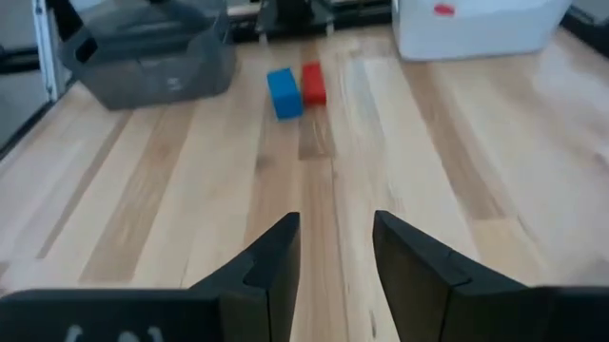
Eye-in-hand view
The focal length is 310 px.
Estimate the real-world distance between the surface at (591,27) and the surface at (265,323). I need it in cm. 52.0 centimetres
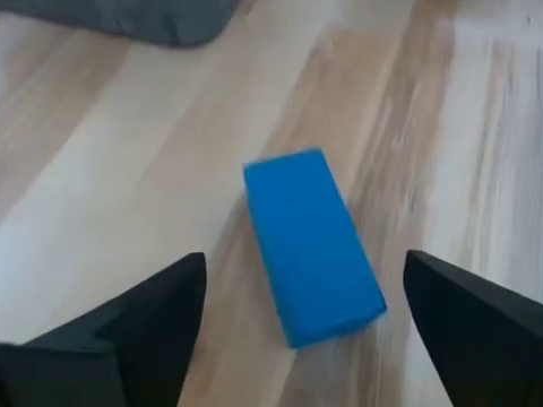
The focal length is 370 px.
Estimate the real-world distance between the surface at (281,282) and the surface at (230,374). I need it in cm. 4.3 centimetres
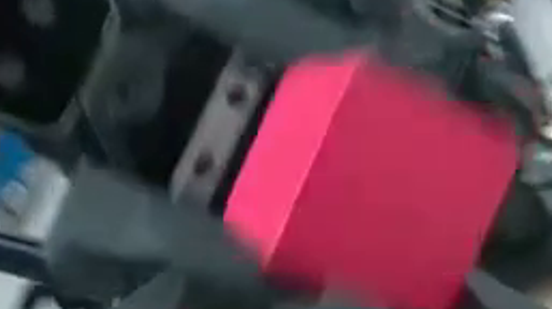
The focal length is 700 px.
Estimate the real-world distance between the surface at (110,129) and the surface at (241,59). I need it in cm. 3.8 centimetres
